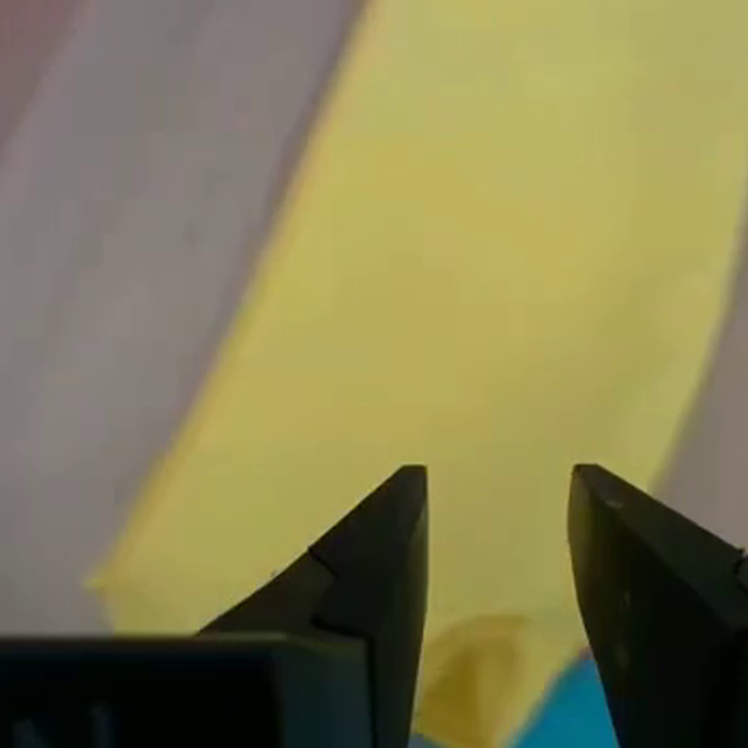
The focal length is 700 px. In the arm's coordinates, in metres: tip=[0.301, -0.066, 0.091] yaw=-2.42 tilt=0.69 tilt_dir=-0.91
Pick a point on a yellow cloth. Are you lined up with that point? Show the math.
Yellow cloth: pixel (473, 336)
Going straight down, the gripper lands at: (451, 567)
Offset right in the image ~ 0.007 m
Offset up in the image ~ 0.072 m
Image right, in the arm's axes = (cos(yaw), sin(yaw)) = (cos(-2.42), sin(-2.42)) = (-0.751, -0.661)
Image up, in the arm's axes = (-sin(yaw), cos(yaw)) = (0.661, -0.751)
Move = offset right * image right + offset up * image up = 0.007 * (-0.751, -0.661) + 0.072 * (0.661, -0.751) = (0.042, -0.059) m
Target = tip + move = (0.301, -0.066) + (0.042, -0.059) = (0.343, -0.125) m
Length of the move = sqrt(0.042**2 + (-0.059)**2) = 0.072 m
Lined up (within 0.02 m)? 0.072 >= 0.02, so no
